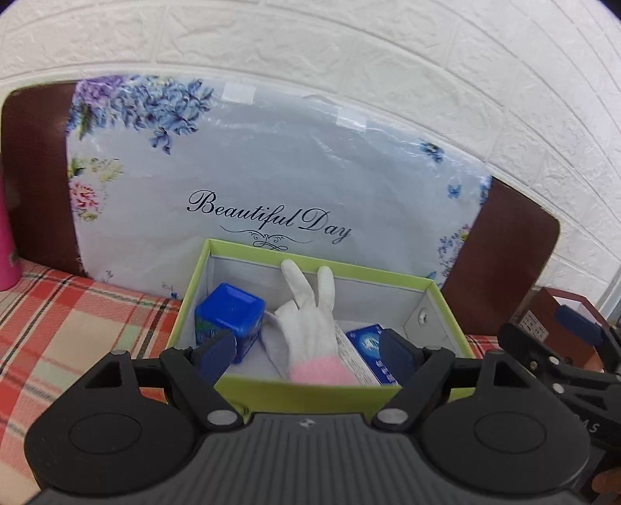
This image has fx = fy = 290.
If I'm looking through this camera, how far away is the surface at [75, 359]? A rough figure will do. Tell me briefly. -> The surface at [75, 359] sits 212 mm from the camera.
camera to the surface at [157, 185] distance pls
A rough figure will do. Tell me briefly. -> From where the picture was taken, the surface at [157, 185] is about 257 mm away.
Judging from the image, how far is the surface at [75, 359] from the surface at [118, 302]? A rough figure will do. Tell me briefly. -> The surface at [118, 302] lies at a distance from the surface at [75, 359] of about 98 mm.
